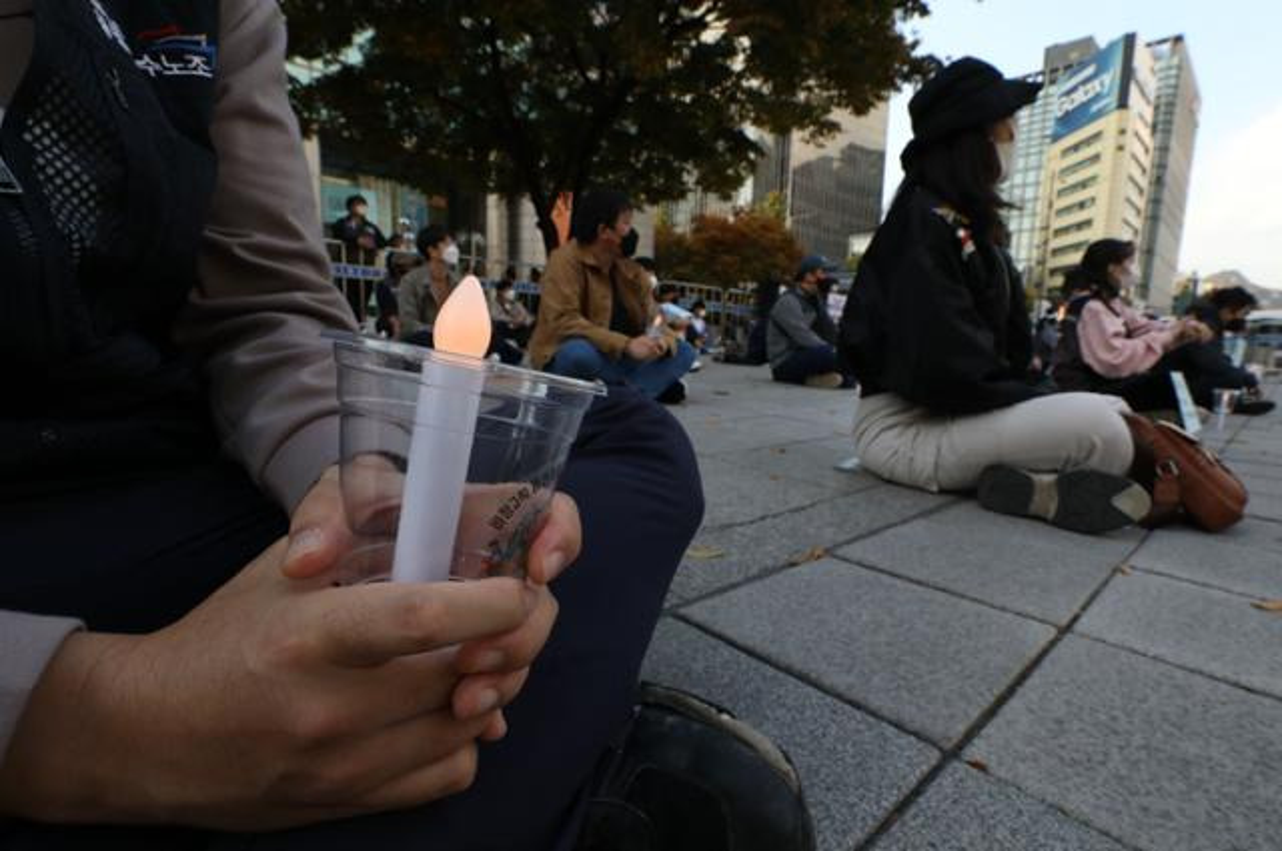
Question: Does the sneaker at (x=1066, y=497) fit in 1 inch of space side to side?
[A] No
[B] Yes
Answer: A

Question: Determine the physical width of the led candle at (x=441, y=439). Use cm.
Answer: 2.4 centimeters

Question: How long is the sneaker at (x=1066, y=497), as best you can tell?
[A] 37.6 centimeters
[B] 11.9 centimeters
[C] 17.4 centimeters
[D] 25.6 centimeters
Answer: D

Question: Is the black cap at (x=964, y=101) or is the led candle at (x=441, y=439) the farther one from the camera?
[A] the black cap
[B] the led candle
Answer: A

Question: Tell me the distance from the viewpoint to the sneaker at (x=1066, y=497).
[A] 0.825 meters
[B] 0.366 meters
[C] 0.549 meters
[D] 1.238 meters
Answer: D

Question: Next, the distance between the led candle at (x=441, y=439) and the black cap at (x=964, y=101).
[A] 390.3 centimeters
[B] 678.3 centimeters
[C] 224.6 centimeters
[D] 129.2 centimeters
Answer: D

